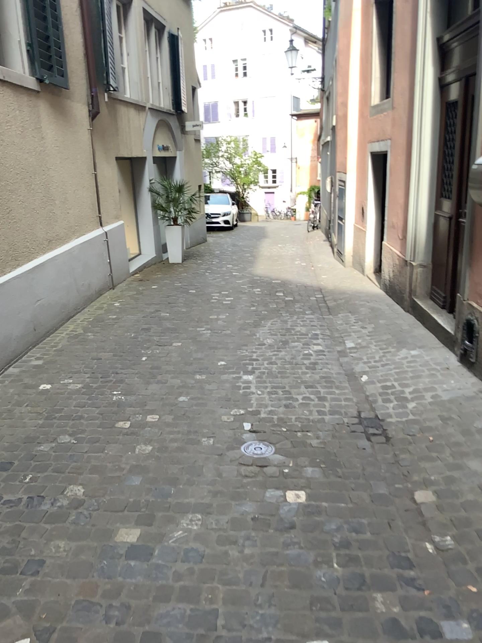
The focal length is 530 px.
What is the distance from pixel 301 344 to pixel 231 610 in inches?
121

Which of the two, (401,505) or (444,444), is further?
(444,444)

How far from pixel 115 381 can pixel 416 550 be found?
2482mm

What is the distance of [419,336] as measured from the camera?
474 centimetres

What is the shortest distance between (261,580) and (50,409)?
2044mm

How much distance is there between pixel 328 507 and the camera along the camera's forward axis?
2438 mm

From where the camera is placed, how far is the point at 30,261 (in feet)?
15.7

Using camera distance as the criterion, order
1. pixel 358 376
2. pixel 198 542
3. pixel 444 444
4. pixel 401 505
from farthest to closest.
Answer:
pixel 358 376 → pixel 444 444 → pixel 401 505 → pixel 198 542

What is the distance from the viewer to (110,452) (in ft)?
9.64

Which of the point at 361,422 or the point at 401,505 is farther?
the point at 361,422

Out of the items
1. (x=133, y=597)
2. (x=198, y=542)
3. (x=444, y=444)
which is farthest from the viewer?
(x=444, y=444)

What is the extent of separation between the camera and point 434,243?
4.95 m

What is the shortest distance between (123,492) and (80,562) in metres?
0.49

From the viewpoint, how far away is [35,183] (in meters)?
4.91

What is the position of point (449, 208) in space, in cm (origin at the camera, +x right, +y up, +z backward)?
(183, 92, -466)

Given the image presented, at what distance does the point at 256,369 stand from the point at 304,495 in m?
1.72

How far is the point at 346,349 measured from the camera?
15.1ft

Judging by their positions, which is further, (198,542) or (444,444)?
(444,444)

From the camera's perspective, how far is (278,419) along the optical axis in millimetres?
3338

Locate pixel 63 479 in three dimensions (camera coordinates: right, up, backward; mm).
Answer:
(-887, -828, -2674)

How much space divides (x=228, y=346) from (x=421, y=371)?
1650mm

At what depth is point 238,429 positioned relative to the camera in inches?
126

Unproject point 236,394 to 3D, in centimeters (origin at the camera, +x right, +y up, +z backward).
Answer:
(-3, -56, -373)
